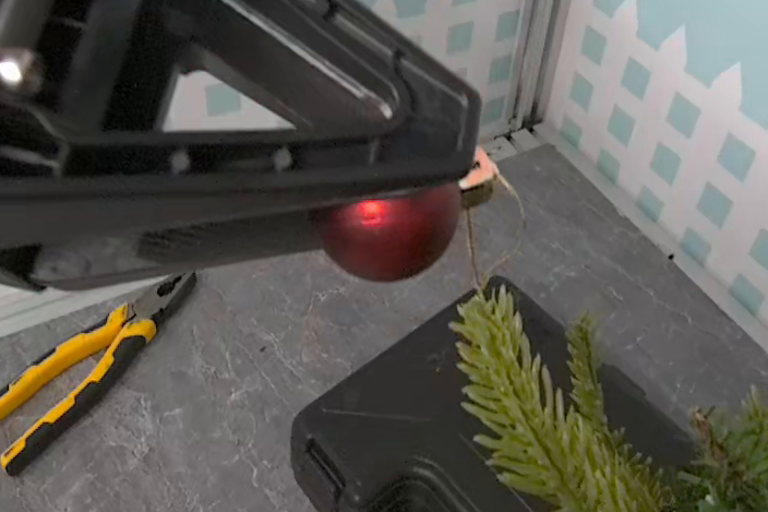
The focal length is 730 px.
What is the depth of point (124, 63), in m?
0.116
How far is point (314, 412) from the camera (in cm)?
43.8
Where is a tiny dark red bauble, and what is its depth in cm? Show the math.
Location: (383, 236)
Opposite edges: (324, 250), (454, 226)
Span in pixels = sqrt((454 - 324)^2 + (250 - 226)^2) = 132 px
Real span ≈ 2.4 cm
Distance = focal length * real span / span in pixels = 730 * 2.4 / 132 = 13.3 cm
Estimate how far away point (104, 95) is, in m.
0.111
